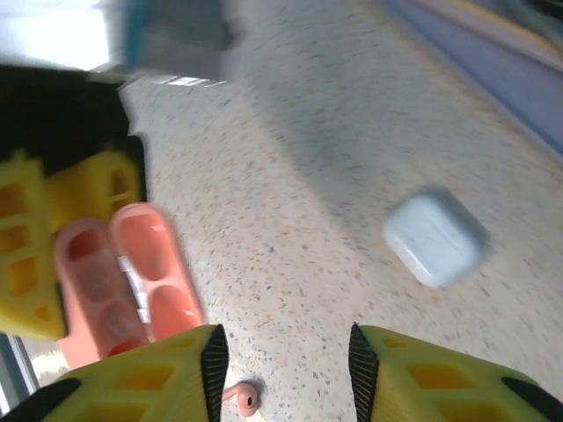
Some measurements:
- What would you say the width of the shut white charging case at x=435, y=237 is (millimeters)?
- 62 millimeters.
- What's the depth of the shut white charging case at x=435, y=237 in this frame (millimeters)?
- 219 millimeters.
